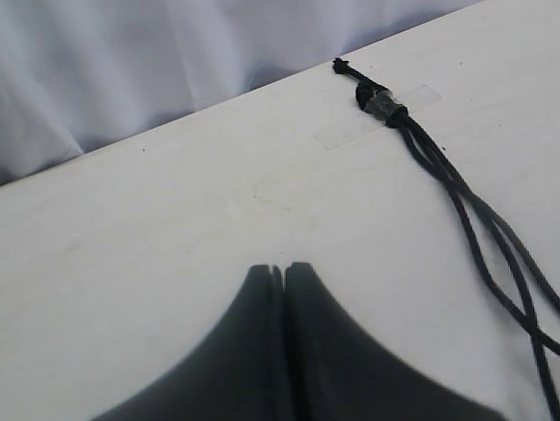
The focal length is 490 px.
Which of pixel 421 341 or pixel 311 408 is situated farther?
pixel 421 341

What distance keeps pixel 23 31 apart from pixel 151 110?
14.8 cm

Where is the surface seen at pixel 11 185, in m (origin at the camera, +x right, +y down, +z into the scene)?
(-0.288, -0.028, 0.531)

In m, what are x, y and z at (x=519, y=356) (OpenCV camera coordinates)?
(0.167, 0.102, 0.351)

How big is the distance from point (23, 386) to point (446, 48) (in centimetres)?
55.5

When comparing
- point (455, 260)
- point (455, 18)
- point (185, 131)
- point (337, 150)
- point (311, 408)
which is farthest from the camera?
point (455, 18)

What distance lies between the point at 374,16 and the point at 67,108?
37.5 cm

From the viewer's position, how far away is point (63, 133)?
51.5 cm

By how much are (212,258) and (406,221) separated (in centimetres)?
17.4

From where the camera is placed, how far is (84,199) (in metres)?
0.50

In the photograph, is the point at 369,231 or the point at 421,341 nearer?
the point at 421,341

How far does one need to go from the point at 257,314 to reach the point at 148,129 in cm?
50.9

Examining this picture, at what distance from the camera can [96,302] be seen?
42.3 cm

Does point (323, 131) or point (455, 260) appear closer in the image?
point (455, 260)

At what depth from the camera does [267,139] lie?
0.53 meters

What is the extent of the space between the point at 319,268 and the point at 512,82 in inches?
12.32

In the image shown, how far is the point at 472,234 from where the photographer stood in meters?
0.42

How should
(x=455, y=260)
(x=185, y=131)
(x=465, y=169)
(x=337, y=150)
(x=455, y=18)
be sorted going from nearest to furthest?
(x=455, y=260)
(x=465, y=169)
(x=337, y=150)
(x=185, y=131)
(x=455, y=18)

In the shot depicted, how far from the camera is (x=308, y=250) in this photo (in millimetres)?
429

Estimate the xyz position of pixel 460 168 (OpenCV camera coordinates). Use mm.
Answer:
(171, -40, 466)

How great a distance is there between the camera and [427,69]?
22.36 inches

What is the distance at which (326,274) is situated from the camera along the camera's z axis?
0.41m

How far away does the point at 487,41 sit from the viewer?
0.59 m
